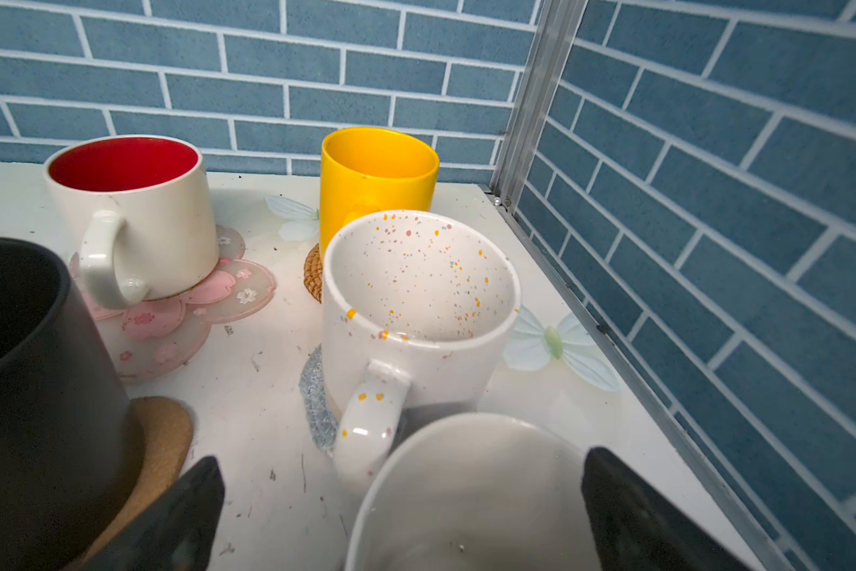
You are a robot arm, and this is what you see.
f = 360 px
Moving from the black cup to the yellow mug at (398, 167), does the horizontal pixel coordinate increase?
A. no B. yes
B. yes
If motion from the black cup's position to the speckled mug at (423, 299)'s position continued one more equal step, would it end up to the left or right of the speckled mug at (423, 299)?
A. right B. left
A. right
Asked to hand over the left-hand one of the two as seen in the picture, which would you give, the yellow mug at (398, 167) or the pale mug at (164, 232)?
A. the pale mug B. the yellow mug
A. the pale mug
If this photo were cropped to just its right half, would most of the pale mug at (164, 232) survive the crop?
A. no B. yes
A. no
